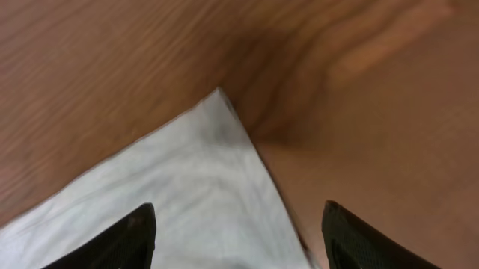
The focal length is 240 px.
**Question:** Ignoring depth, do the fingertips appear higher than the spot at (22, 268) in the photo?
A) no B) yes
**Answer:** B

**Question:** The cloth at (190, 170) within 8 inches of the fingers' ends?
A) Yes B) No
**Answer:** A

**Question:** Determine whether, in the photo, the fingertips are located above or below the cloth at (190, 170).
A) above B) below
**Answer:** B

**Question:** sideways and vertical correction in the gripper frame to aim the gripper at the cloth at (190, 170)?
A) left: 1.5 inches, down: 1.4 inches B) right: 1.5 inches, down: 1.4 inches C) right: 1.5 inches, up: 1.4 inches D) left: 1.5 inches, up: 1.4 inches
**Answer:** A

